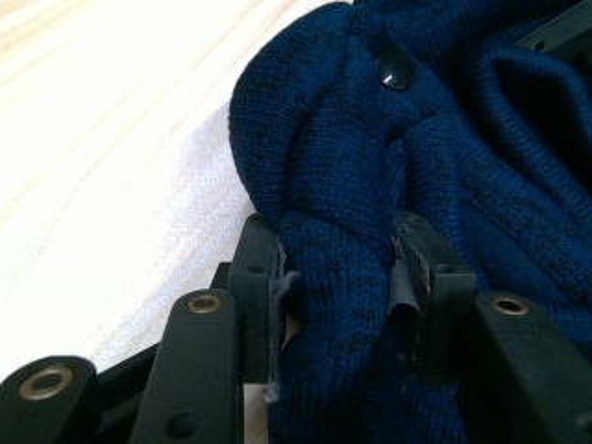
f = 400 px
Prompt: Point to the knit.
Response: 343,278

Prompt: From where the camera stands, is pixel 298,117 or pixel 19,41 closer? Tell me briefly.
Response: Pixel 298,117 sits closer.

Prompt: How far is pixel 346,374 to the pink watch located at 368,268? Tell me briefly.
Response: I can't tell, because I don't see any pink watch.

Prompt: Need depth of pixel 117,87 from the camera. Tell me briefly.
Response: Its depth is about 13.4 cm.

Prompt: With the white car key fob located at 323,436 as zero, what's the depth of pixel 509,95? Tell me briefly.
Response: I can't spot any white car key fob.

